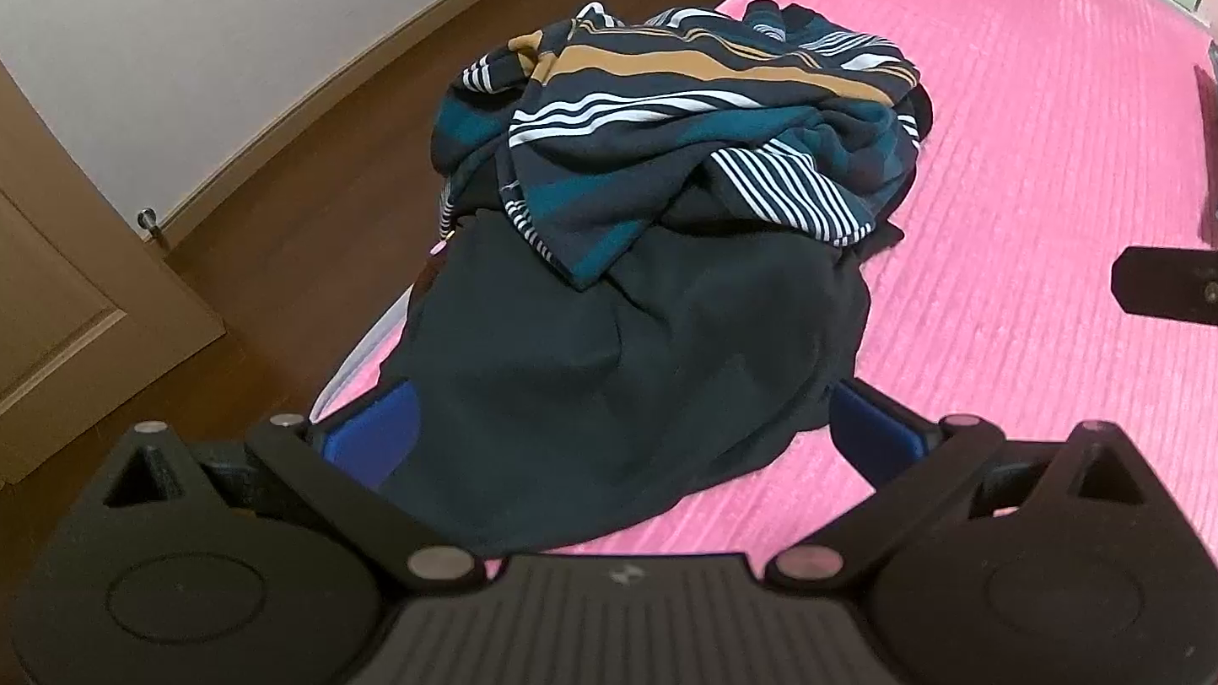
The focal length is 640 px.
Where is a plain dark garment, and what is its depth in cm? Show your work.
Pixel: (621, 377)
Opposite edges: (612, 530), (631, 247)
Size in the image = sqrt((631 - 612)**2 + (530 - 247)**2) = 284 px
Real size ~ 21.1 cm
Distance from the camera = focal length * real size / size in the image = 640 * 21.1 / 284 = 47.5 cm
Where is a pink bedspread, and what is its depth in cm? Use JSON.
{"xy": [1059, 166], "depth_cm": 61.5}
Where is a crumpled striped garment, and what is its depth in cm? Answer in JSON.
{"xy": [688, 132], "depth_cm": 44.2}
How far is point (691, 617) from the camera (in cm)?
5.5
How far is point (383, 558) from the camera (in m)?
0.063
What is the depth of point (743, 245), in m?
0.456
